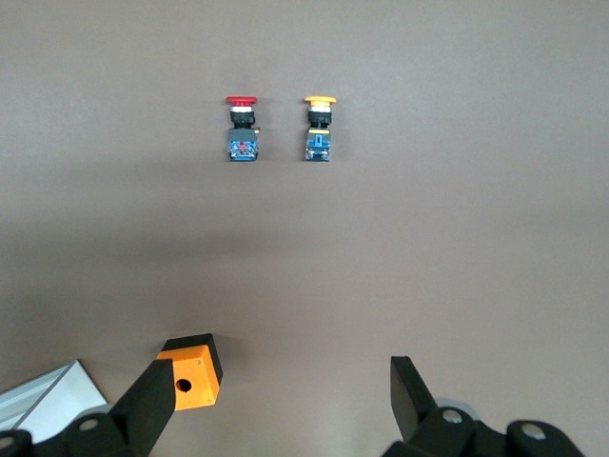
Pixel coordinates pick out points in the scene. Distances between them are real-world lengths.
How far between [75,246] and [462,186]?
1.784 ft

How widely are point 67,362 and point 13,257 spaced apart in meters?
0.176

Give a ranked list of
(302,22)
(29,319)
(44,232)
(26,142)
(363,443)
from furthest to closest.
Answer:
(363,443), (29,319), (44,232), (26,142), (302,22)

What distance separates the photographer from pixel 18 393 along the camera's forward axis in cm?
54.5

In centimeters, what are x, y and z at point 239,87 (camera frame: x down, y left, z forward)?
(-18.0, 8.5, 46.2)

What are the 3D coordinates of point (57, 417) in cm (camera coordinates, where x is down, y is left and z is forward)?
(24.7, 32.9, 48.1)

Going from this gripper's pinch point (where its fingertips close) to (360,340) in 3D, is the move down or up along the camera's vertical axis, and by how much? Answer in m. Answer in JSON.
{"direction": "down", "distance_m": 0.109}

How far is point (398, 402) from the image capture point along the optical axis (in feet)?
0.463

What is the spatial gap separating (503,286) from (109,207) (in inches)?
22.62

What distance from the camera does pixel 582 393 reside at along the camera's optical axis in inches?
23.57

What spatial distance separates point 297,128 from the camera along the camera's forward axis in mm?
477

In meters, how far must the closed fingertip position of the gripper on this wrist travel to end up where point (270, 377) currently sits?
0.449

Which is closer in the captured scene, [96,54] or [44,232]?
[96,54]

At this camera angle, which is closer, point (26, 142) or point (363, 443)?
point (26, 142)

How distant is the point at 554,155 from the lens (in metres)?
0.494

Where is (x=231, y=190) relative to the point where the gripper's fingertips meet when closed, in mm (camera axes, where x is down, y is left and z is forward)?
(-112, 90, 333)

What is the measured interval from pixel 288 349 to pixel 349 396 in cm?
13.1

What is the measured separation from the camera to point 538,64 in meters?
0.462

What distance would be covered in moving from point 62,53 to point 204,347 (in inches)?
16.43

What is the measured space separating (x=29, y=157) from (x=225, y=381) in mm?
419

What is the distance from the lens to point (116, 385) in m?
0.572

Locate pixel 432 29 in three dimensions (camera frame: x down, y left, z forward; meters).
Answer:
(-0.247, -0.154, 0.448)

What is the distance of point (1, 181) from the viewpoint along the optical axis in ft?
1.592

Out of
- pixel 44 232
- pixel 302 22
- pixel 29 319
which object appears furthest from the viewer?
pixel 29 319

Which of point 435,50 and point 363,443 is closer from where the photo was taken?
point 435,50

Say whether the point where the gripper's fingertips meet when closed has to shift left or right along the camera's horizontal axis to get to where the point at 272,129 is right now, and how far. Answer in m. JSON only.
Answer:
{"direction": "left", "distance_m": 0.033}

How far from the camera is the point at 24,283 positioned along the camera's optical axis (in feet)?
1.719
